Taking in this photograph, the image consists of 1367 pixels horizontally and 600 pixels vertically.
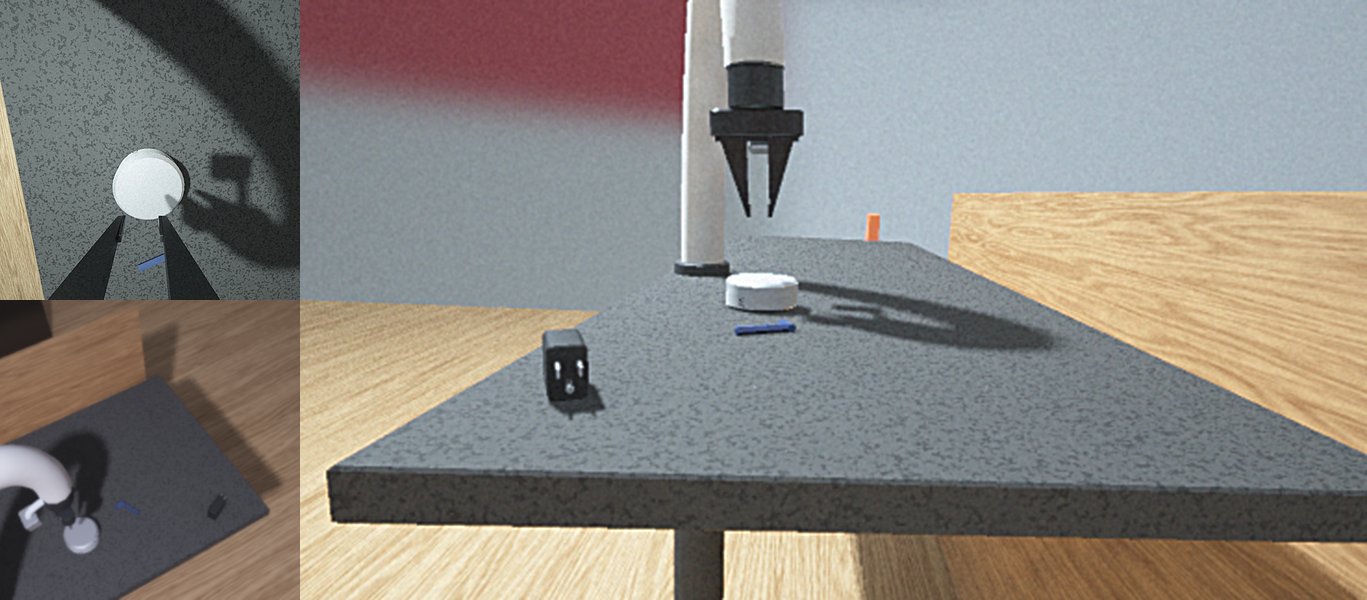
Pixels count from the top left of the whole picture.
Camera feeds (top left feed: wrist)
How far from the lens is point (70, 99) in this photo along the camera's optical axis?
173 mm

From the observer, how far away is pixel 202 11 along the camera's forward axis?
0.524 ft

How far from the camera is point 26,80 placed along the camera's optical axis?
16.6 cm

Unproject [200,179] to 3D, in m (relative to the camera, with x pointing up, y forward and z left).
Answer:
(-0.042, 0.203, -0.072)

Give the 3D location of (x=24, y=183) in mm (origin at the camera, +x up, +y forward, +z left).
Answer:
(-44, 192, 168)

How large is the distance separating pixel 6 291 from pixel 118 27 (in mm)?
2362

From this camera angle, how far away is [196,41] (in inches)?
6.52

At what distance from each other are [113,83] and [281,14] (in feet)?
0.69

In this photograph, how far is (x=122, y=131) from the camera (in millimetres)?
184

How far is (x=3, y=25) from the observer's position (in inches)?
6.06

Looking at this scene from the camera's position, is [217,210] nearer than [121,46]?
No

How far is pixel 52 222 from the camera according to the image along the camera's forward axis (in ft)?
0.68

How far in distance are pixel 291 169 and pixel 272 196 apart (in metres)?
0.05

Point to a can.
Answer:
(148, 184)

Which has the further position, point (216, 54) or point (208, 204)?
point (208, 204)

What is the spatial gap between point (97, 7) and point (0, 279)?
7.421ft

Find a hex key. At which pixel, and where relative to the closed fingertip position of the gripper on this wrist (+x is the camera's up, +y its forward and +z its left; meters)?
(151, 262), offset (-0.131, 0.130, -0.007)

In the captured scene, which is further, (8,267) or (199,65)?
(8,267)

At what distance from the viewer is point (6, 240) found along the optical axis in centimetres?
126.1
